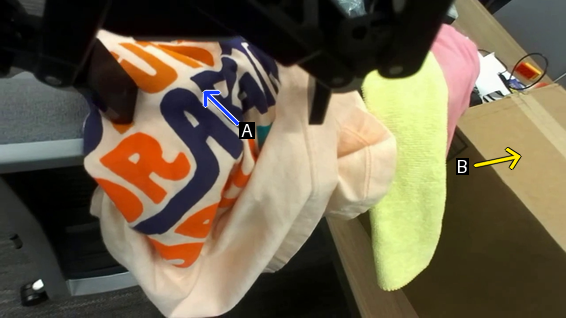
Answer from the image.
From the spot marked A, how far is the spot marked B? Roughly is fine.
About 16 inches.
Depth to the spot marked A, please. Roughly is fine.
About 7 inches.
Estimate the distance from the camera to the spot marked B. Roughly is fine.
About 16 inches.
